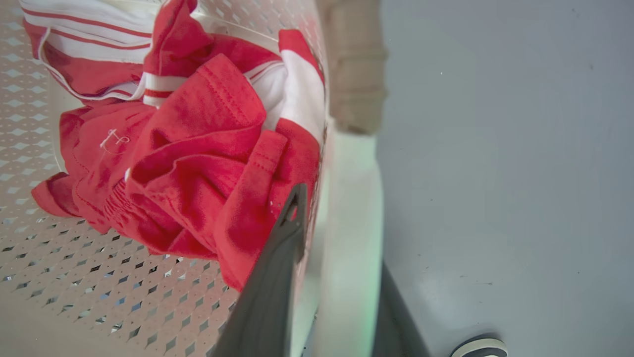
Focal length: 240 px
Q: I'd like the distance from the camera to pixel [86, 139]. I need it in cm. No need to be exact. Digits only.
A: 21
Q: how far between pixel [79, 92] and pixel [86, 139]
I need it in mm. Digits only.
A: 42
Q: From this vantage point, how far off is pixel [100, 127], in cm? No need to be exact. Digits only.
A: 20
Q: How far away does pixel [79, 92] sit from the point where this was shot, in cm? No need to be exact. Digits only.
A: 21
